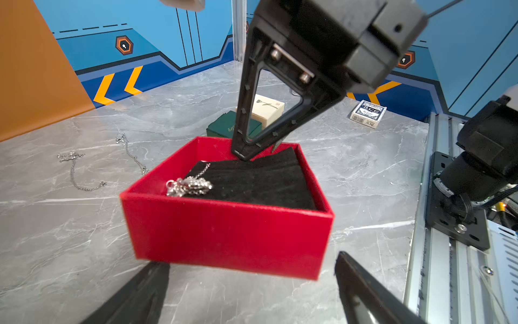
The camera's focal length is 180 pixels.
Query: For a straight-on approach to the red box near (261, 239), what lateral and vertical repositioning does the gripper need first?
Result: Roughly 0.3 centimetres right and 3.0 centimetres up.
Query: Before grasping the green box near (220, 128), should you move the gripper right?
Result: no
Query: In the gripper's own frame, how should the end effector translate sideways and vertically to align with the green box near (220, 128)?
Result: Move 6.8 centimetres left and 2.9 centimetres down.
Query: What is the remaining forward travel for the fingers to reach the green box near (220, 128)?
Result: Approx. 29.6 centimetres.
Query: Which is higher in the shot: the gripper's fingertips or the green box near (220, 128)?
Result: The green box near (220, 128) is higher in the shot.
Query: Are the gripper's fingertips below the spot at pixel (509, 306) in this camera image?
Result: No.
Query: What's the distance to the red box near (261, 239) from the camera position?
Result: 7.0 centimetres from the camera.
